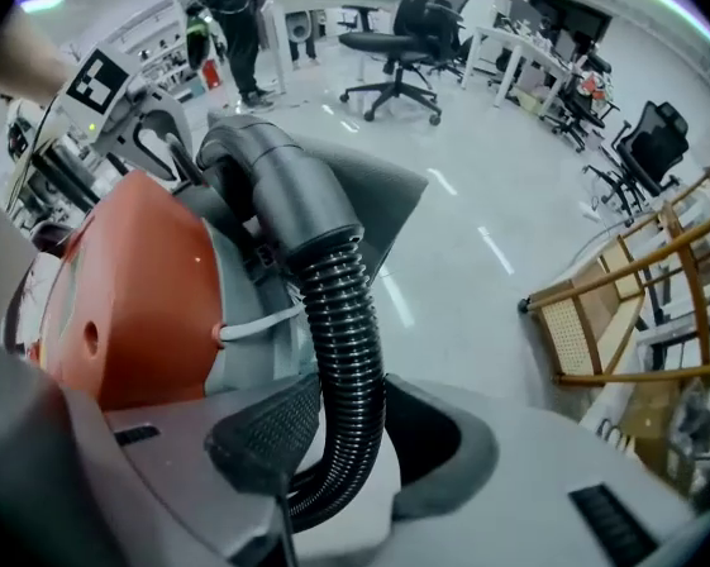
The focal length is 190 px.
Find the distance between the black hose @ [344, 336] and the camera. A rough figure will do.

Depth: 10 cm.

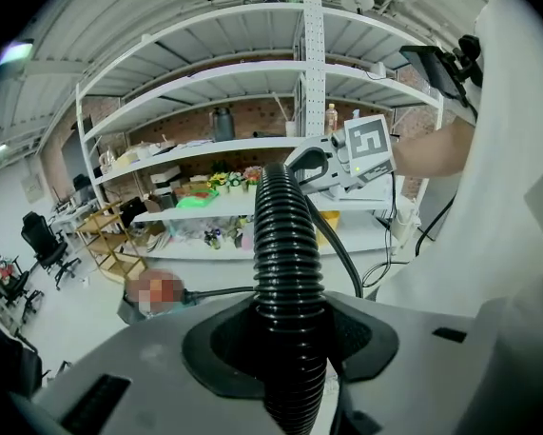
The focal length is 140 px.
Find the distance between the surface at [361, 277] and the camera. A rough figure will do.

Depth: 106 cm.

